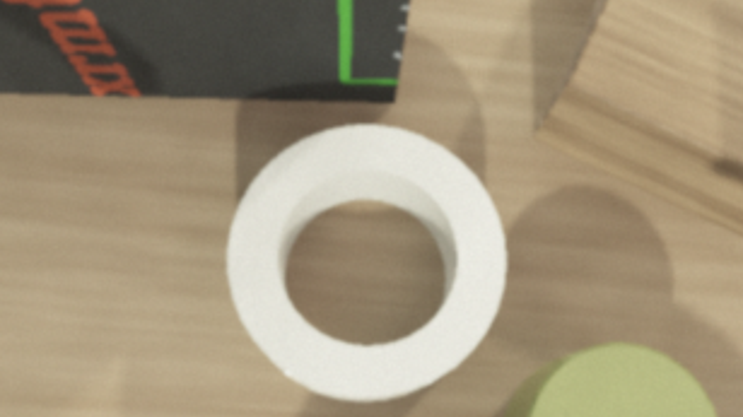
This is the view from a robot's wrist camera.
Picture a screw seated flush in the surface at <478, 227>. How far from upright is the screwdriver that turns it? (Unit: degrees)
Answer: 0
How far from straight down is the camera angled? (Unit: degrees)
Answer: 15
